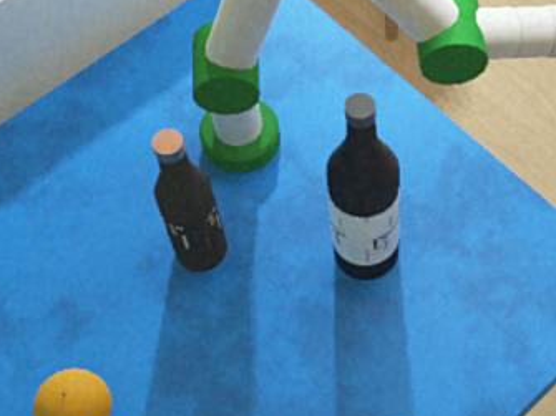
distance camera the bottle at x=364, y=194 About 112 centimeters
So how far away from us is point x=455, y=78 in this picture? About 117 centimeters
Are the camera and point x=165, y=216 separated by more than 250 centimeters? Nope
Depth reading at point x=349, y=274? About 129 centimeters
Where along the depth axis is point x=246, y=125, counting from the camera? About 132 centimeters
